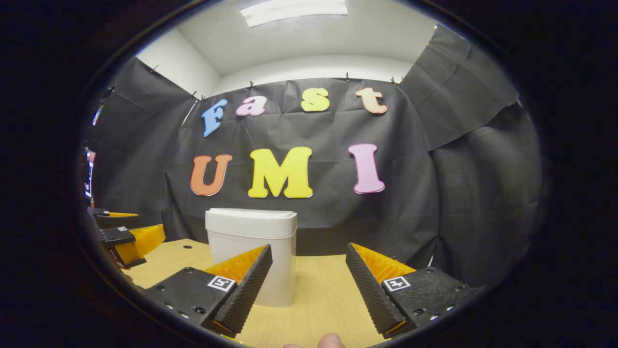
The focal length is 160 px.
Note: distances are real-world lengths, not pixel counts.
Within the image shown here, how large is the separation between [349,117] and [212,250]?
37.81 inches

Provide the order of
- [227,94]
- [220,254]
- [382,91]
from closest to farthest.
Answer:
[220,254] < [382,91] < [227,94]

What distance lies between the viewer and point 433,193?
0.643 meters

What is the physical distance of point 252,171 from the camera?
0.824 meters

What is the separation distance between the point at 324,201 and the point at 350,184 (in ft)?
0.522

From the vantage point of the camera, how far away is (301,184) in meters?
0.782

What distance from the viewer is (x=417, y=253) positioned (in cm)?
61.2

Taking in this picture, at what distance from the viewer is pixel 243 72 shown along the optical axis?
5.569 feet

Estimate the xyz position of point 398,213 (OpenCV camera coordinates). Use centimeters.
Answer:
(44.9, 20.3, 69.2)

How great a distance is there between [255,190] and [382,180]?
67.1 cm

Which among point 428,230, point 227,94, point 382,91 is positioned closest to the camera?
point 428,230

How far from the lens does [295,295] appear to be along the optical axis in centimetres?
34.3

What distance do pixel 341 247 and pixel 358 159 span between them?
0.527 m

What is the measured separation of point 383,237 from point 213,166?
110.3 centimetres

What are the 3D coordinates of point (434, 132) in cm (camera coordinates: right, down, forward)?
(67.6, -29.2, 61.0)

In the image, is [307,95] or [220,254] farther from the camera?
[307,95]

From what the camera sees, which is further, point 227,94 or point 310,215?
point 227,94

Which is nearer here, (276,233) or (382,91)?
(276,233)

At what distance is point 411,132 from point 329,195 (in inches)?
25.49

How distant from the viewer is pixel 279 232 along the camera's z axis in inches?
10.83

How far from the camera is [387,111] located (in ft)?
2.614

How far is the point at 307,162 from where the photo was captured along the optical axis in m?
0.813

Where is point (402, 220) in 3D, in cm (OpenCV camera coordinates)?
(47.7, 24.1, 67.7)
